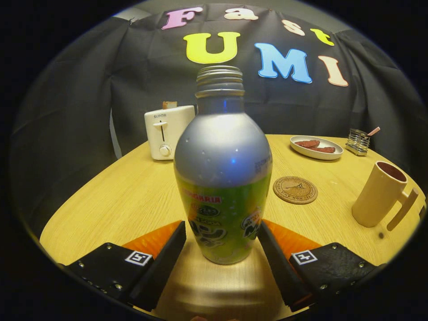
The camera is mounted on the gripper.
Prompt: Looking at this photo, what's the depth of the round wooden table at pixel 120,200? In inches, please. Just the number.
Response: 8.8

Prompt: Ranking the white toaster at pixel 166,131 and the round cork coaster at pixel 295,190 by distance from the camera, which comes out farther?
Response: white toaster

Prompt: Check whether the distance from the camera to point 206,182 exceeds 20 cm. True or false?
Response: false

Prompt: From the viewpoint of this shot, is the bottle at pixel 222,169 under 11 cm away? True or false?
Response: true

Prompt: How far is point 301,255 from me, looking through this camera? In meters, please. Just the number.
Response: 0.057

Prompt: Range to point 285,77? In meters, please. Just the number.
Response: 0.566

